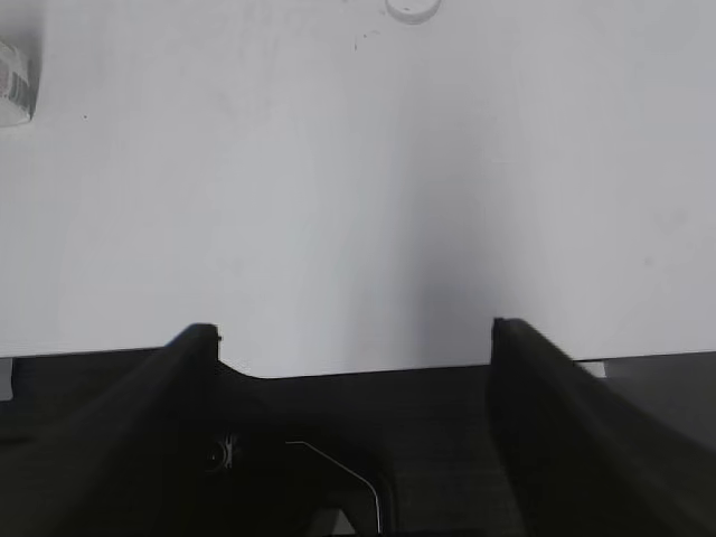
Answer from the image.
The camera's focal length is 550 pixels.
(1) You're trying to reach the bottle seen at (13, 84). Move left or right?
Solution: left
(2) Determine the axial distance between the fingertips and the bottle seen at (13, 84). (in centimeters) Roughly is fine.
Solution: about 30 cm
